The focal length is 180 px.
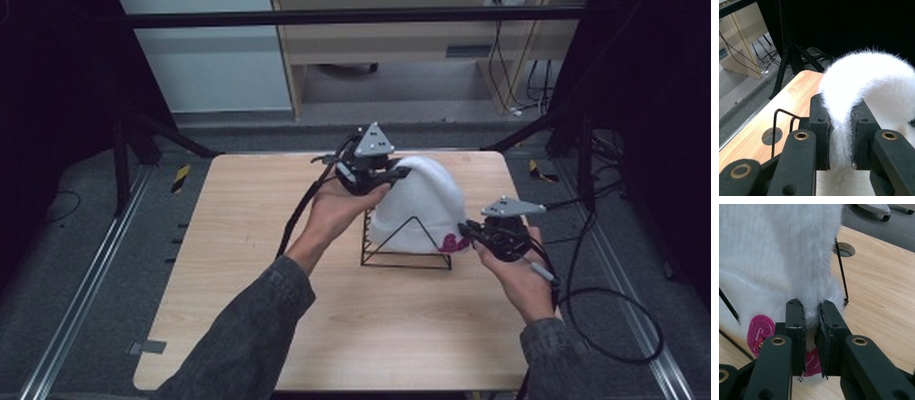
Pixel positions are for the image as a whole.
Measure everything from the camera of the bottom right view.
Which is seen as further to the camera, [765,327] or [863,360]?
[765,327]

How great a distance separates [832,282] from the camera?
114mm

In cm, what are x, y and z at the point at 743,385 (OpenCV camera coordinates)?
(-2.6, 3.0, 6.0)

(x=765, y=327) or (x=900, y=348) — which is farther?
(x=900, y=348)

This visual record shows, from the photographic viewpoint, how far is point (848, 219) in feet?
5.384

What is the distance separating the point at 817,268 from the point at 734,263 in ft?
0.195

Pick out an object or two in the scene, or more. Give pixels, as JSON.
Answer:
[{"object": "brim", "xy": [756, 256]}]

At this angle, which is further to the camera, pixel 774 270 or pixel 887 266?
pixel 887 266

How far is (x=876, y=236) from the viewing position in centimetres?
152.3

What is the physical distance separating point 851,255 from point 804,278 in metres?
0.286

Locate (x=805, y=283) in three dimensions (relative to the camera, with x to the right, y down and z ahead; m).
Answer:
(-0.007, -0.010, 0.099)

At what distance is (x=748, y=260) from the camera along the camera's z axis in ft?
0.354

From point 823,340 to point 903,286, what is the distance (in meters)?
0.289

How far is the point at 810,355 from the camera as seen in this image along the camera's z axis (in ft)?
0.329

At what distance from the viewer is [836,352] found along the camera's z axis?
0.261ft

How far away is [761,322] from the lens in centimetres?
10.4

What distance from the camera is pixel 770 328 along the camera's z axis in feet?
0.329

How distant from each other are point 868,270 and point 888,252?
8.1cm
